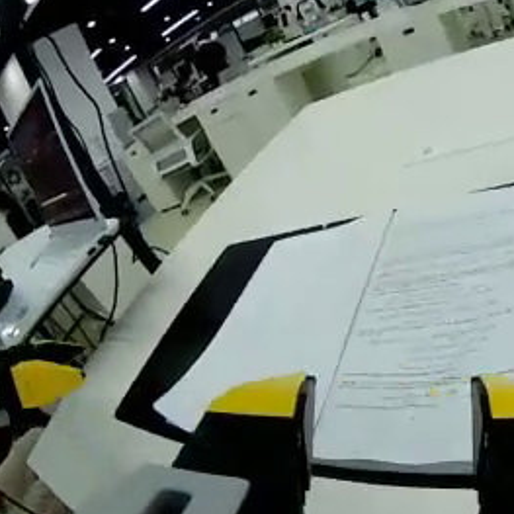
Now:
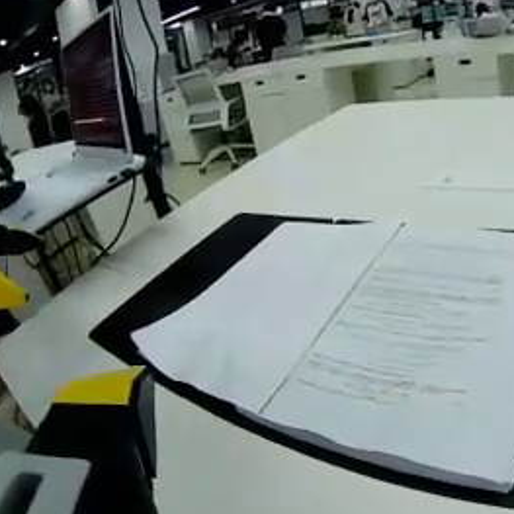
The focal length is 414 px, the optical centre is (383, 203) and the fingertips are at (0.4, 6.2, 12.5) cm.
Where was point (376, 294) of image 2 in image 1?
[389, 291]
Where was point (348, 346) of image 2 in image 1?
[377, 355]
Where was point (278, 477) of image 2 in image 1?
out of view
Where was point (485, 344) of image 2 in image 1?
out of view
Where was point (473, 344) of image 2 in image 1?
[506, 316]
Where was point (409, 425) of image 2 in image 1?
[464, 422]
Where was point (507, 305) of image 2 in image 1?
out of view
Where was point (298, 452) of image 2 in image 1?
[357, 482]
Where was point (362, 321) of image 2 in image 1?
[383, 324]
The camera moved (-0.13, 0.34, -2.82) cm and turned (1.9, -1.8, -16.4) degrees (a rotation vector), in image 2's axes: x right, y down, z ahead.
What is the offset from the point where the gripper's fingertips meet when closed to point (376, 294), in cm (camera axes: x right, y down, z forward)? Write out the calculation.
In image 1: (389, 291)
Lens distortion: small
Corrected for the turn = (389, 291) rotated by (-1.9, 1.8, 16.4) degrees = (375, 305)
Disparity in y = 305 - 294 = 11 px
Pixels from centre = 305 - 203 = 102 px
Depth = (focal length × move down - pixels from centre × move ahead) / disparity = (414 × 0.34 - 102 × (-2.82)) / 11 = (140.76 - (-287.64)) / 11 = 428.4 / 11 = 38.9 cm
Right of the camera = (x - centre x) × depth / focal length = (376 - 383) × 38.9 / 414 = -0.7 cm
Down from the camera = (y - centre y) × depth / focal length = (294 - 203) × 38.9 / 414 = 8.6 cm
Offset = (right, down, depth) - fingertips = (-0.7, 8.6, 38.9) - (0.4, 6.2, 12.5) = (-1.1, 2.4, 26.4) cm
Would the fingertips close on that exact spot? no
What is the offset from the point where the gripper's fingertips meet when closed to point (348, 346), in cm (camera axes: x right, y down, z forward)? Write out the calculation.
In image 1: (377, 355)
Lens distortion: small
Corrected for the turn = (377, 355) rotated by (-1.9, 1.8, 16.4) degrees = (345, 364)
Disparity in y = 364 - 346 = 18 px
Pixels from centre = 364 - 203 = 161 px
Depth = (focal length × move down - pixels from centre × move ahead) / disparity = (414 × 0.34 - 161 × (-2.82)) / 18 = (140.76 - (-454.02)) / 18 = 594.78 / 18 = 33.0 cm
Right of the camera ≈ -2.9 cm
Down from the camera ≈ 12.0 cm
Offset = (right, down, depth) - fingertips = (-2.9, 12.0, 33.0) - (0.4, 6.2, 12.5) = (-3.3, 5.8, 20.5) cm
Would the fingertips close on that exact spot? no
